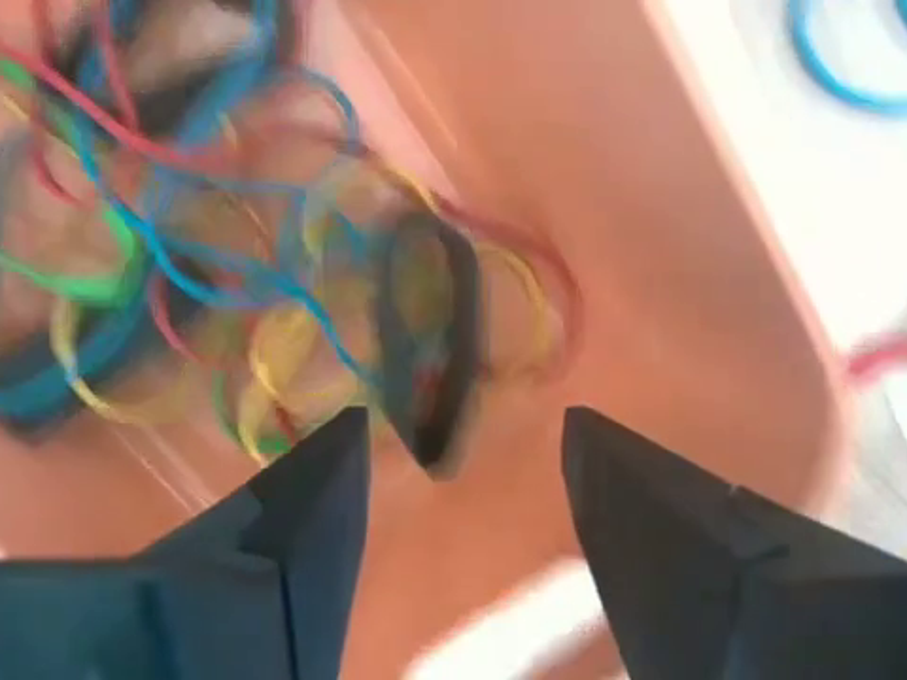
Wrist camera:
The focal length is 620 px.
Question: Should the hand be moved left or right to match up with the bin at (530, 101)?
Answer: right

Question: For alignment with the bin, how much vertical motion in the tool frame does the gripper need? Report lengths in centimeters.
Answer: up 5.7

Question: Still short of the bin after the jaws advance 6 centimeters straight ahead? Reply YES or NO.
Answer: NO.

